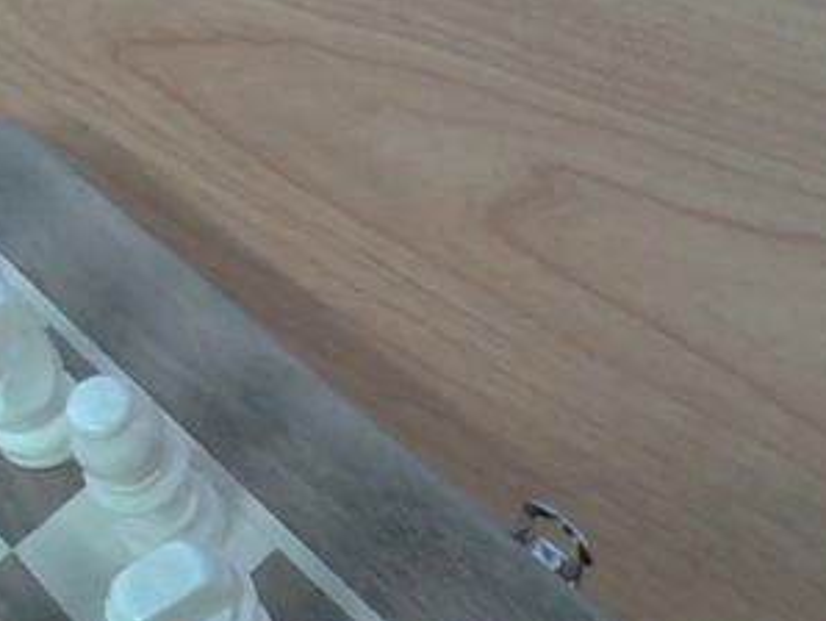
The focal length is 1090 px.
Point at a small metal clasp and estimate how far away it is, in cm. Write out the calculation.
Position in the image: (564, 558)
Edges: (521, 511), (587, 570)
Size in the image = √((587 − 521)² + (570 − 511)²) = 89 px
True size ≈ 1.4 cm
Distance = focal length × true size / size in the image = 1090 × 1.4 / 89 = 17.1 cm
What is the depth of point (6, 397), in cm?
16.1
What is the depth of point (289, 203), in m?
0.235
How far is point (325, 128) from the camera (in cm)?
24.5
